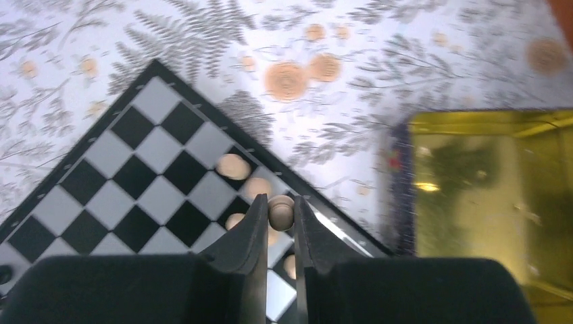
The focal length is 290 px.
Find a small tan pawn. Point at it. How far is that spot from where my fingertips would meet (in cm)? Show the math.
Where the fingertips would meet: at (283, 202), depth ≈ 14.9 cm
Small tan pawn: at (281, 204), depth ≈ 13.9 cm
Forward = object depth - fingertip depth = 13.9 - 14.9 = -1.0 cm
Right of the fingertips ≈ -0.1 cm
Down from the fingertips ≈ 0.0 cm
Straight-line distance = √(forward² + right² + down²) = √((-1.0)² + (-0.1)² + 0.0²) = 1.0 cm
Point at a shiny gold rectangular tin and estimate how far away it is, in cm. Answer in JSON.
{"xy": [492, 156], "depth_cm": 27.5}
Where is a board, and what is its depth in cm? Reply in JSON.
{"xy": [124, 200], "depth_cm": 25.2}
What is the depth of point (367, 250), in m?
0.252
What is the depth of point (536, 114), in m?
0.244
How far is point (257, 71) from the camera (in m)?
0.283
